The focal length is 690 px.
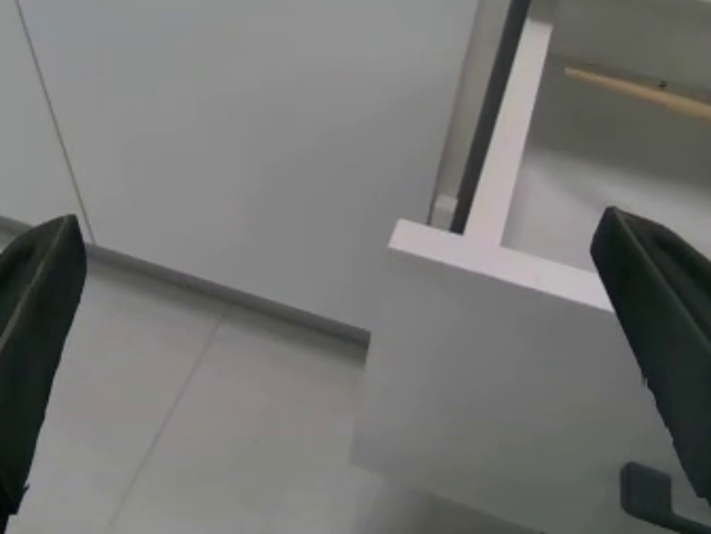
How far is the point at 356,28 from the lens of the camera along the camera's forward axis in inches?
19.55

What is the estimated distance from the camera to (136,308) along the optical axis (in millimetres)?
851

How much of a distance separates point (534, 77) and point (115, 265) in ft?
2.069

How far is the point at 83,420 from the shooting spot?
75.8cm

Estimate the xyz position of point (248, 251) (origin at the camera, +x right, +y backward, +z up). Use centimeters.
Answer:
(-11.4, -71.4, 1.7)

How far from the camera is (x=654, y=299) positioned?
11.5cm

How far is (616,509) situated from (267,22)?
1.295ft

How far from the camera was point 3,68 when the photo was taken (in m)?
0.624

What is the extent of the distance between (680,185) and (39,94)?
22.45 inches

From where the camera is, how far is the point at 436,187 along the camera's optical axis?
22.98 inches

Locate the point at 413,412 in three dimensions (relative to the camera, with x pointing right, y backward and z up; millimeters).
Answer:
(29, -369, -76)

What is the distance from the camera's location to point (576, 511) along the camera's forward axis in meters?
0.393

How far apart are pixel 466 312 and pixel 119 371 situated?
1.995 feet

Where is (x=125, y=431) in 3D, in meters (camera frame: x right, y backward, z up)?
(-0.259, -0.753, -0.183)

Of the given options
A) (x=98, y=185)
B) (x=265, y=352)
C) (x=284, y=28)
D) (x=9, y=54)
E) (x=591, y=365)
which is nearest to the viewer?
(x=591, y=365)

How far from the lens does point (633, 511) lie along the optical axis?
0.338 m

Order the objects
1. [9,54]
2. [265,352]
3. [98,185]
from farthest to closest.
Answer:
[265,352]
[98,185]
[9,54]

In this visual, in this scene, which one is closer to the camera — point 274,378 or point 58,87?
point 58,87

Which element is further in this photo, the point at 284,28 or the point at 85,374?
the point at 85,374

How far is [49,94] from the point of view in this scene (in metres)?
0.629

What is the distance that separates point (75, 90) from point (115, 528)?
1.434 ft

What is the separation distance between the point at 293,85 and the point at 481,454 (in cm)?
32.0

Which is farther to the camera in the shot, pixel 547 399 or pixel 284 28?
pixel 284 28
